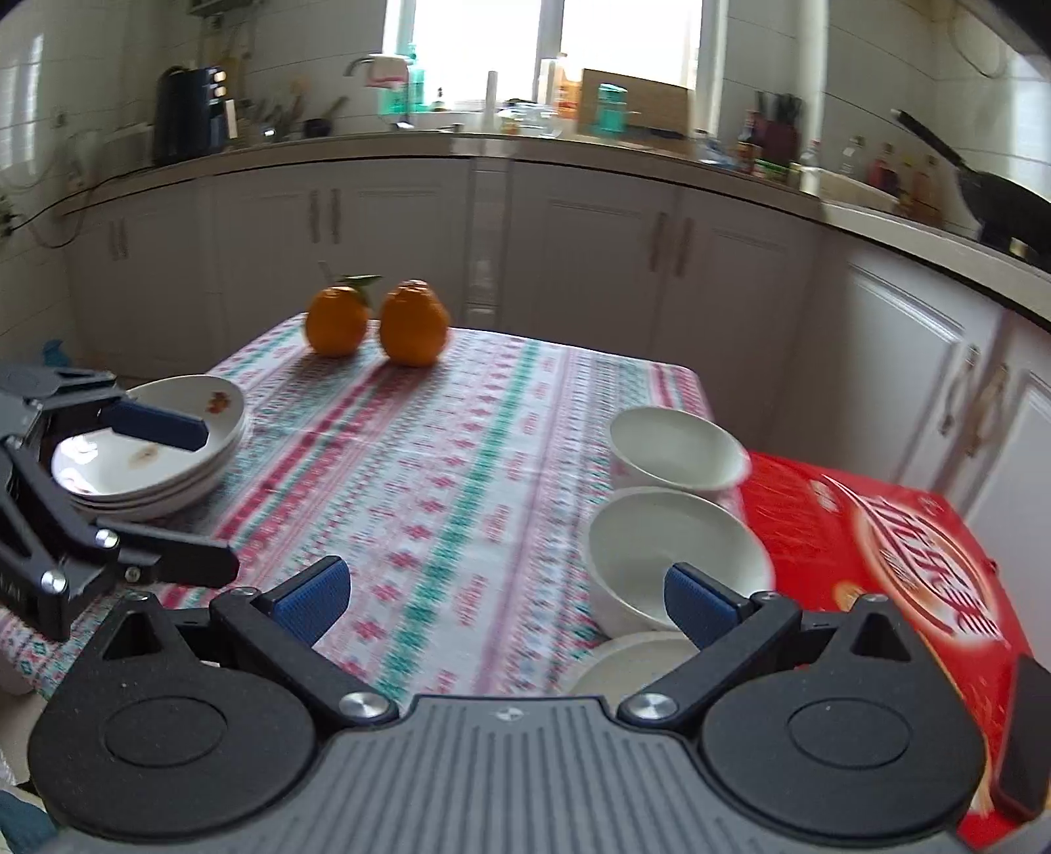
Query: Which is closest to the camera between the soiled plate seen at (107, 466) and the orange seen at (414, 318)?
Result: The soiled plate
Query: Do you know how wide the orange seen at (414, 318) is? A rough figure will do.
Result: 0.08 m
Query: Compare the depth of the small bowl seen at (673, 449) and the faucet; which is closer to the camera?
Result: The small bowl
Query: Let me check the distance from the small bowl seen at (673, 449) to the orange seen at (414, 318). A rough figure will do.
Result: 0.29 m
